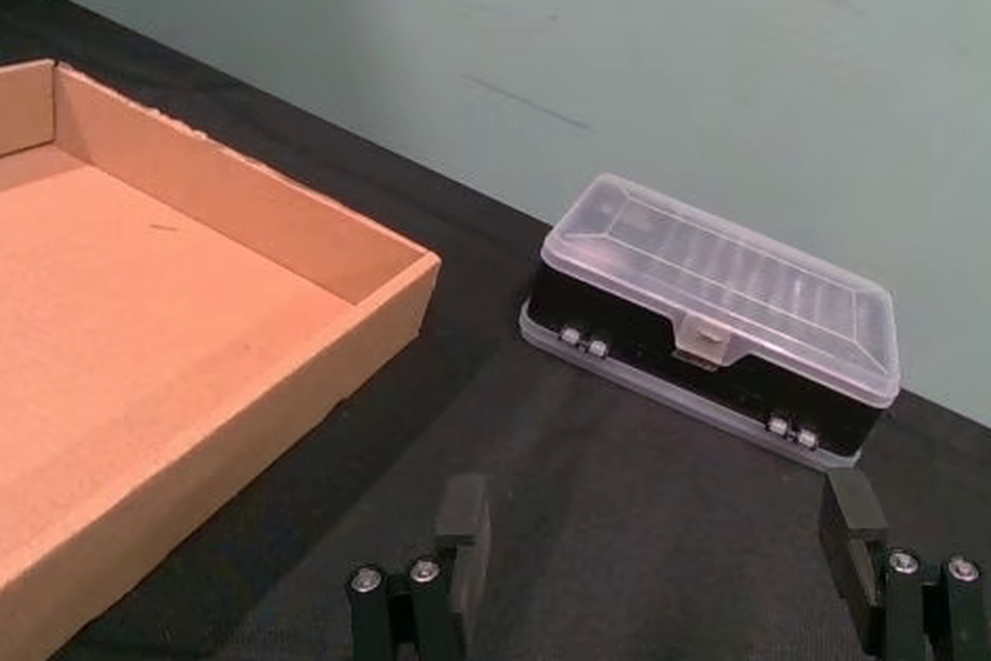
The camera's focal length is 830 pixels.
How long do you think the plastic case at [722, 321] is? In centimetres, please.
Approximately 15.0 cm
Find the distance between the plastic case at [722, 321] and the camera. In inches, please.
Approximately 13.1 in
